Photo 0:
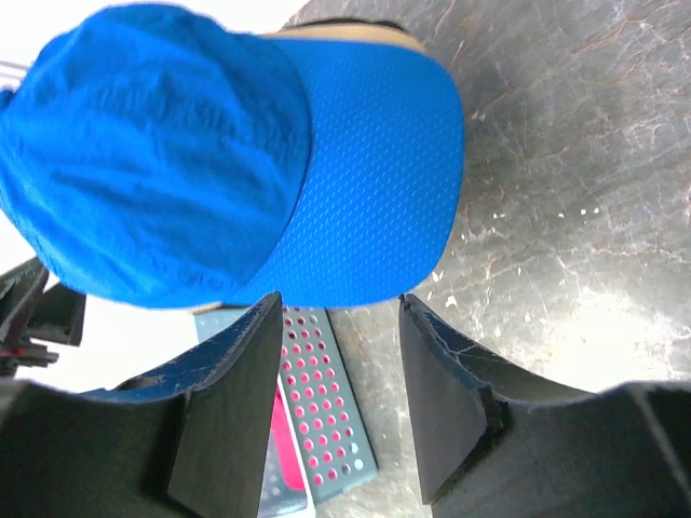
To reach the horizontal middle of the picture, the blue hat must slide right.
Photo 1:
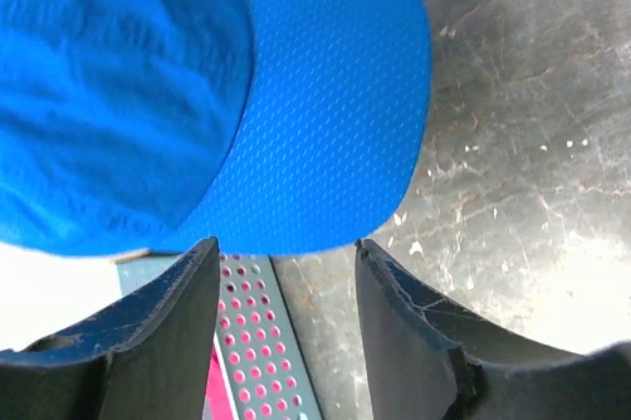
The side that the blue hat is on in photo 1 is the left.
